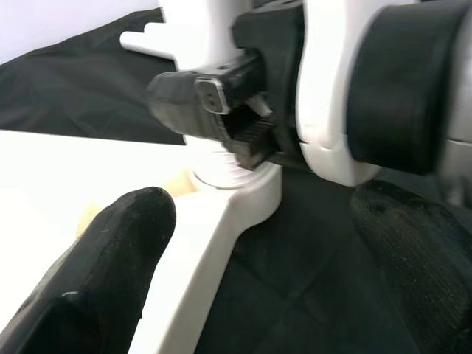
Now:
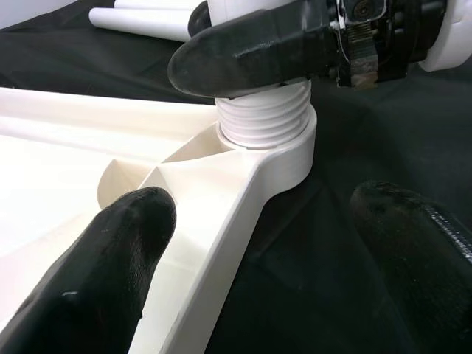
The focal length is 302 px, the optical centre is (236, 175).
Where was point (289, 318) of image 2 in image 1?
[312, 341]
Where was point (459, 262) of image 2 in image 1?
on the gripper
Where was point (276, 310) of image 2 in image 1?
[299, 332]
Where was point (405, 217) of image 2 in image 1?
on the gripper
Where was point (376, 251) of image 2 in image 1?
on the gripper
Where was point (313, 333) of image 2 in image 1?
out of view
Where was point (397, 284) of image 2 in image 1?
on the gripper
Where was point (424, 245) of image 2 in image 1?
on the gripper
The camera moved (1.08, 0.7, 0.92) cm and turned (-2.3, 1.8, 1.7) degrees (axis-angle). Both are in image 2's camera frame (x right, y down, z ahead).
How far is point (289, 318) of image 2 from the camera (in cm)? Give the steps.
Match in image 1: (312, 341)
Lens distortion: small
With the camera's turn undone = (312, 341) rotated by (2.3, -1.8, -1.7) degrees = (305, 322)
Disparity in x = 305 - 289 = 16 px
Pixels from centre = 305 - 236 = 69 px
Depth = (focal length * move right - pixels from centre * move ahead) / disparity = (302 * 1.08 - 69 * 0.92) / 16 = (326.16 - 63.48) / 16 = 262.68 / 16 = 16.4 cm
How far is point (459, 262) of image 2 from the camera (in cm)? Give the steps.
Match in image 1: it moves with the camera, so can't triangulate
Estimated depth ≈ 5.9 cm
